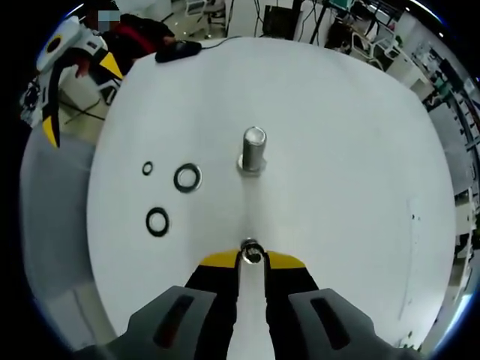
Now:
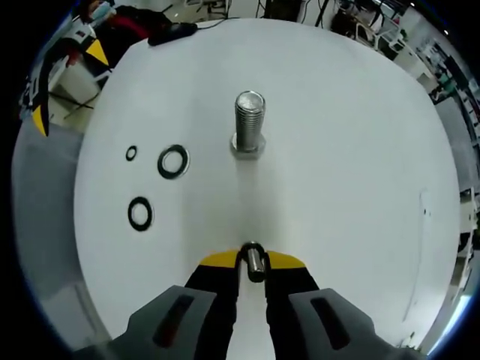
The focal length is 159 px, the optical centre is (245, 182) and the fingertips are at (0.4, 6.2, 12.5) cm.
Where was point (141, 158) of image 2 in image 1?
[157, 173]
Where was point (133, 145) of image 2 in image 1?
[149, 161]
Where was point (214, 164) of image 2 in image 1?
[223, 180]
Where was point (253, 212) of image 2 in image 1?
[255, 219]
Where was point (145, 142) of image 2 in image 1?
[159, 159]
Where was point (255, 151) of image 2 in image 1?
[257, 170]
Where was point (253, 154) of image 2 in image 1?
[256, 173]
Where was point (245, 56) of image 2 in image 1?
[248, 77]
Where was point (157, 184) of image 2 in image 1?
[173, 197]
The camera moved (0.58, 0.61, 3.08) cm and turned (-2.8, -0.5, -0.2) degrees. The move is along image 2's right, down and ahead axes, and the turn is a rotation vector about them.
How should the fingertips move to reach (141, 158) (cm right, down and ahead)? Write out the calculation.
In image 1: (157, 173)
Lens distortion: too large to triangulate
Depth ≈ 14.5 cm
Right of the camera ≈ -11.3 cm
Down from the camera ≈ -2.7 cm
From the fingertips = (right, down, depth) - fingertips = (-11.3, -2.7, 14.5) - (0.4, 6.2, 12.5) = (-11.7, -8.9, 2.0) cm
If I closed now, would that point be between the fingertips? no
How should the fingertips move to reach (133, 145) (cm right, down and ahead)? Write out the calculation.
In image 1: (149, 161)
Lens distortion: too large to triangulate
Depth ≈ 14.7 cm
Right of the camera ≈ -12.9 cm
Down from the camera ≈ -4.4 cm
From the fingertips = (right, down, depth) - fingertips = (-12.9, -4.4, 14.7) - (0.4, 6.2, 12.5) = (-13.3, -10.6, 2.2) cm
If I closed now, would that point be between the fingertips? no
